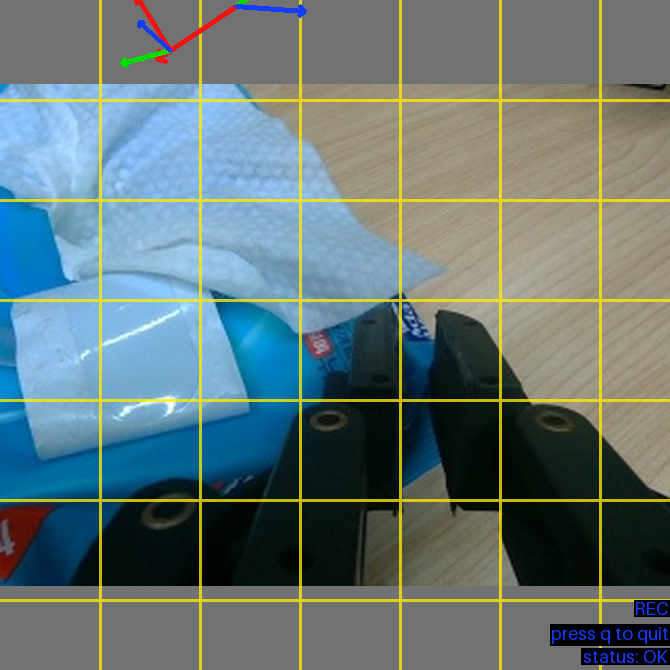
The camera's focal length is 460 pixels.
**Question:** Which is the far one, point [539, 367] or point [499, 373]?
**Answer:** Point [539, 367]

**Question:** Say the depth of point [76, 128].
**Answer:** 7.1 in

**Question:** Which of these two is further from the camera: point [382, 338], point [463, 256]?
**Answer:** Point [463, 256]

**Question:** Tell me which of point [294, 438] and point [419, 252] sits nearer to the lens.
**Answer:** Point [294, 438]

